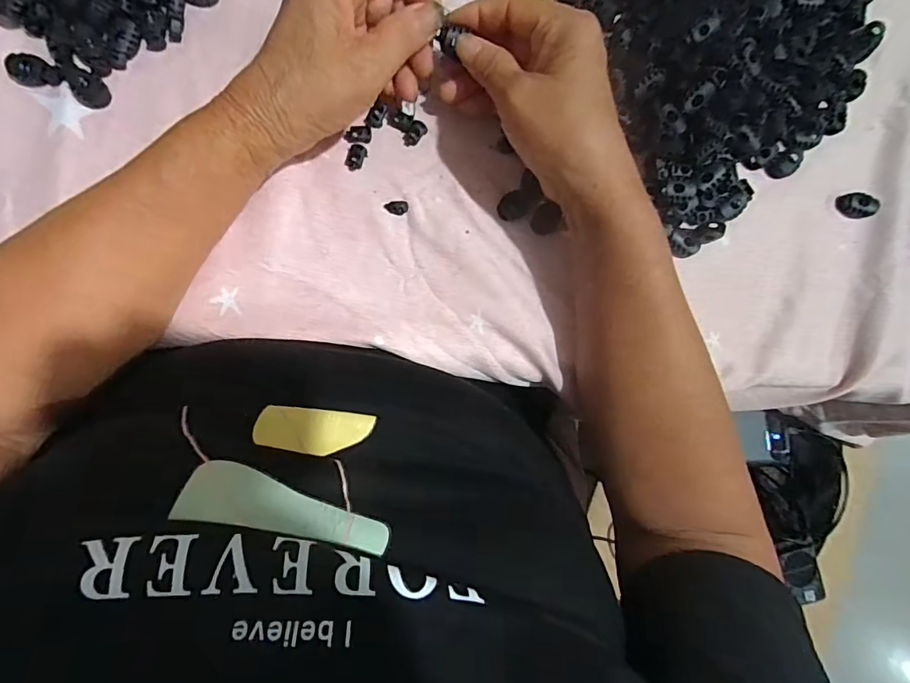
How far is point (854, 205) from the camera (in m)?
0.351
